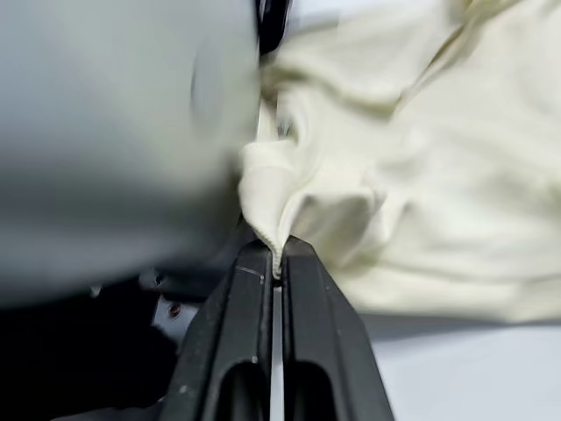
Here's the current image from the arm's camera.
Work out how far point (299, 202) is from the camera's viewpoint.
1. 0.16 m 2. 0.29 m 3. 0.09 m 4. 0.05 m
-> 3
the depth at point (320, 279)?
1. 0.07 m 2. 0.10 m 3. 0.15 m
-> 1
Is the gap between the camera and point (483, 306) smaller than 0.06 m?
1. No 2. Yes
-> 1
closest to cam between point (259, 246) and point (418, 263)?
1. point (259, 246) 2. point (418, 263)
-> 1
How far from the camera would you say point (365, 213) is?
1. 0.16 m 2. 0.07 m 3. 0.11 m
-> 3
